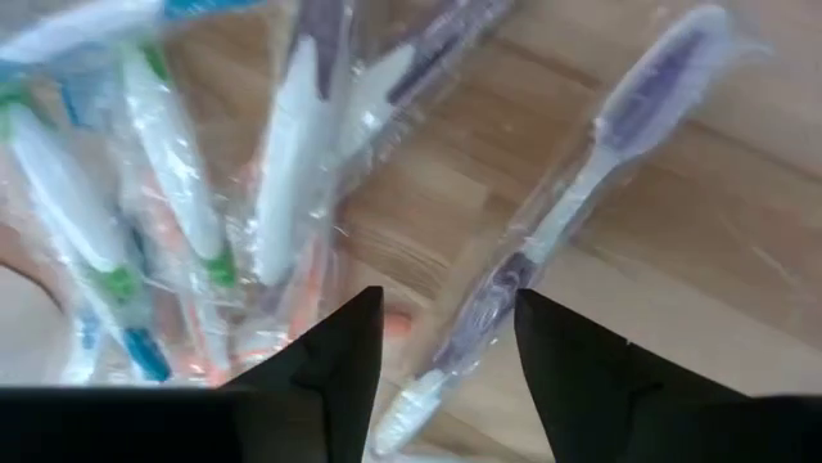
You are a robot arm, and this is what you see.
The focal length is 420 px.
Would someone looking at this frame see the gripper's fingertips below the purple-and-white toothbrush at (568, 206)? Yes
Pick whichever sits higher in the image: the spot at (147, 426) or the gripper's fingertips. The gripper's fingertips
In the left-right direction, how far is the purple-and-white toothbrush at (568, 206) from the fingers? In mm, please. Right: 30 millimetres
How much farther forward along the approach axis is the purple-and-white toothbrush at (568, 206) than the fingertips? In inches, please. About 0.3 inches
